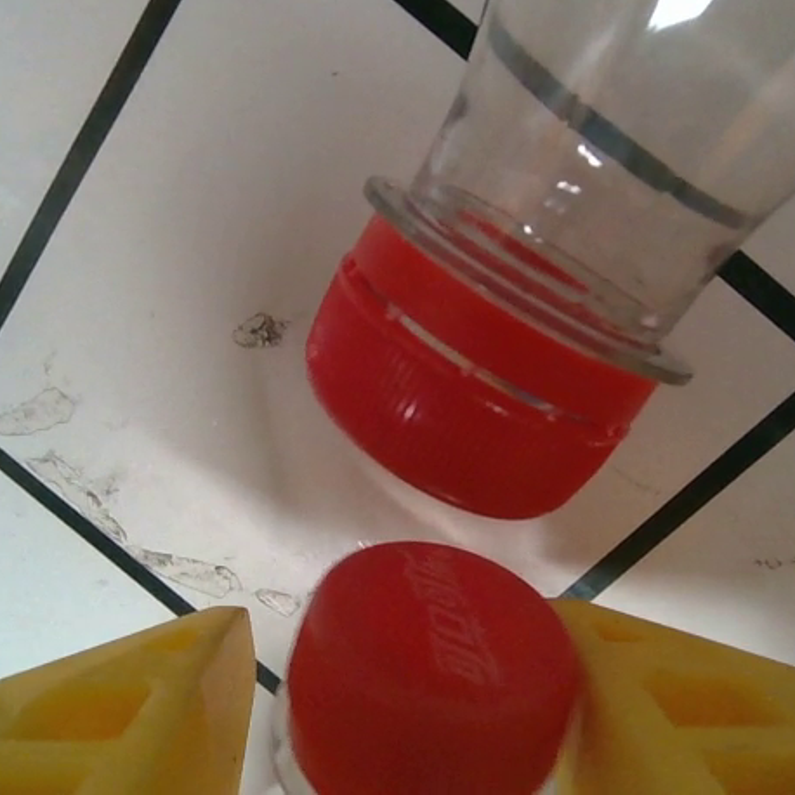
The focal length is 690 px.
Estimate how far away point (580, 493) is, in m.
0.099
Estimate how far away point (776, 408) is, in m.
0.090
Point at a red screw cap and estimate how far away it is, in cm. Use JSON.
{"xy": [429, 663], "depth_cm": 6.7}
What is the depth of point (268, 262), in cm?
9.9
